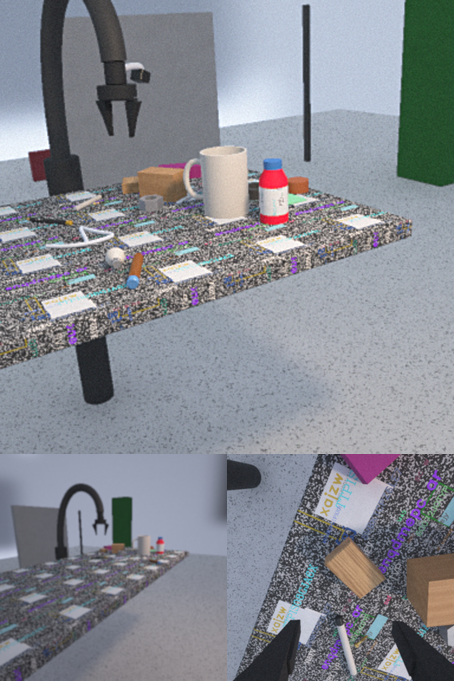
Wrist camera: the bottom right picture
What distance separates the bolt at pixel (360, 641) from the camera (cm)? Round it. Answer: Roughly 26 centimetres.
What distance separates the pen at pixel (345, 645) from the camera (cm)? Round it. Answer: Roughly 26 centimetres.
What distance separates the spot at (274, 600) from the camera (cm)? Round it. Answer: Roughly 24 centimetres.
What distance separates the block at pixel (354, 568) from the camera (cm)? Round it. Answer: Roughly 20 centimetres.
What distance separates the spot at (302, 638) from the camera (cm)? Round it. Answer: Roughly 26 centimetres.
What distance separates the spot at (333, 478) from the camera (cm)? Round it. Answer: Roughly 19 centimetres.
